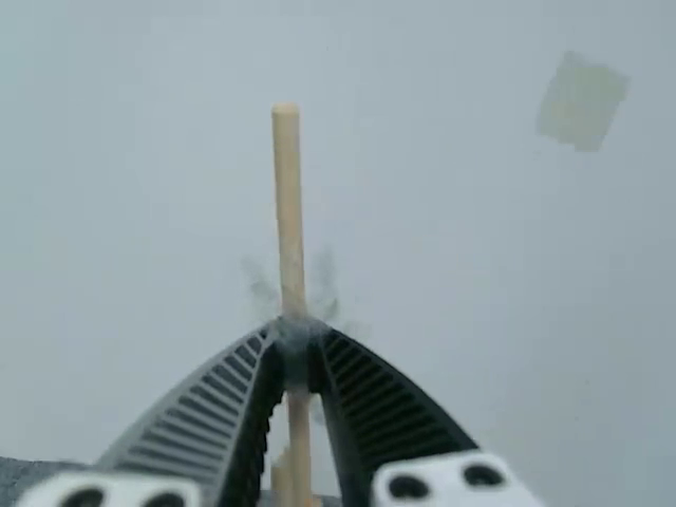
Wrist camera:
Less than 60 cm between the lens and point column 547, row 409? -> yes
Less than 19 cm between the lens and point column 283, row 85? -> no
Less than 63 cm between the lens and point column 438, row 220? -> yes
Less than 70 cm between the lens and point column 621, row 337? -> yes
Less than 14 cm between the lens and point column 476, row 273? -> no
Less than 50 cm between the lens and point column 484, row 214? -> yes
